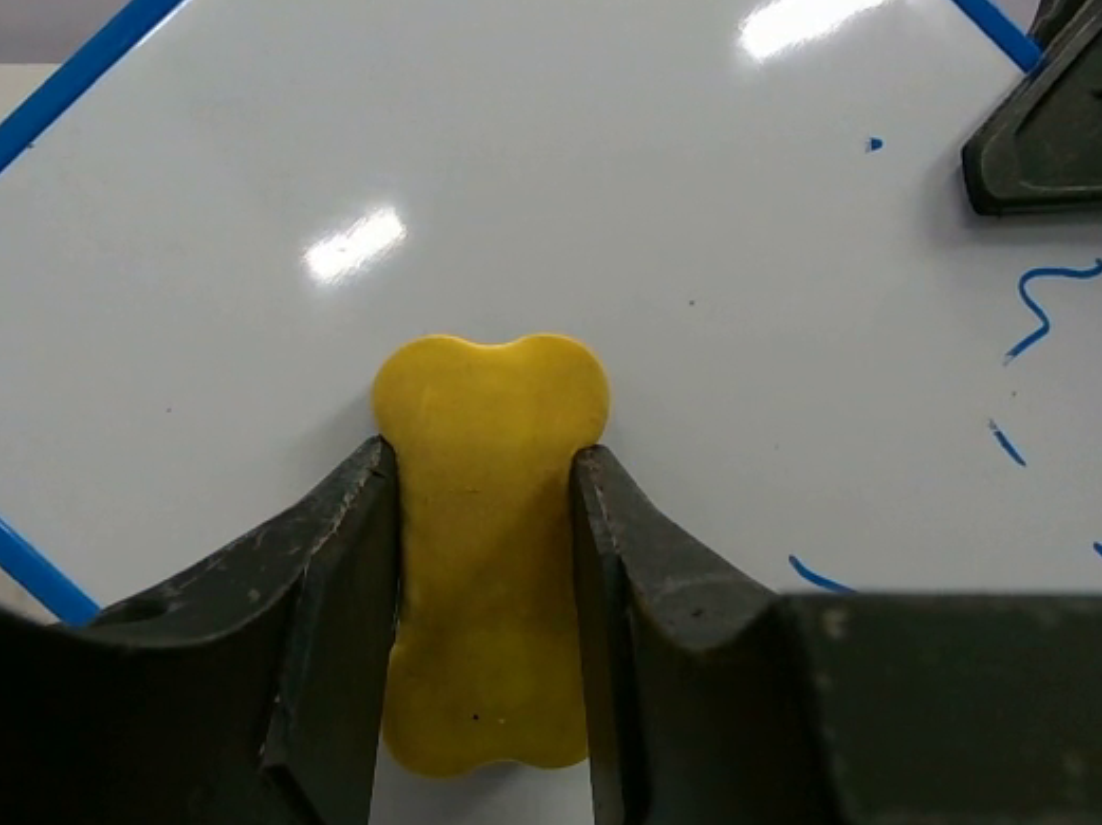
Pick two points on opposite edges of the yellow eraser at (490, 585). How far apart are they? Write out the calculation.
Actual size ≈ 7.0 cm
Opposite edges: (490, 345), (490, 764)
Apparent size = 764 - 345 = 419 px
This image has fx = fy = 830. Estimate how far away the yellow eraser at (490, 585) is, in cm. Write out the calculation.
Depth = focal length * actual size / apparent size = 830 * 7.0 / 419 = 13.9 cm
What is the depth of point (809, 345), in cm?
16.5
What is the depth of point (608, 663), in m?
0.086
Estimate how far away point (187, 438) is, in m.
0.155
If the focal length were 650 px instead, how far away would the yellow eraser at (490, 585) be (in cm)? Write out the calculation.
Depth = focal length * actual size / apparent size = 650 * 7.0 / 419 = 10.9 cm
